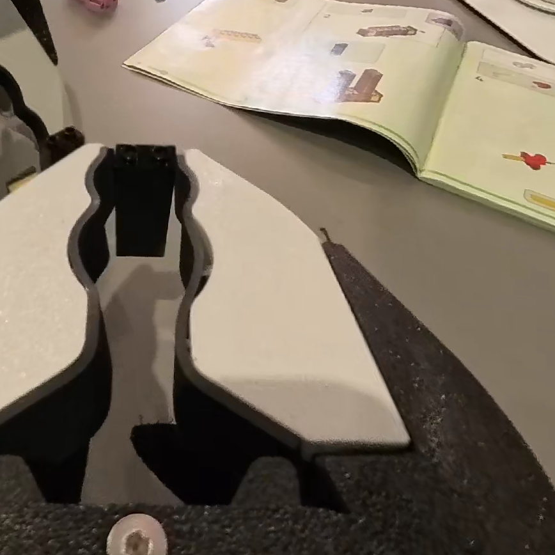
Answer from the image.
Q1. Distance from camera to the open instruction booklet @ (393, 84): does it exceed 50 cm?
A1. nope

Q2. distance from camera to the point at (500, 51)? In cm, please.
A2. 40.3 cm

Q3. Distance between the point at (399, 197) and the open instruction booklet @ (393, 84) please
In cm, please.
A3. 8.0 cm

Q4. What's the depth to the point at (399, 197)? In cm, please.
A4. 28.7 cm

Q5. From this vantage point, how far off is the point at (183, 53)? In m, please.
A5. 0.327 m

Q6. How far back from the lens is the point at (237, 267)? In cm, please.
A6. 9.1 cm

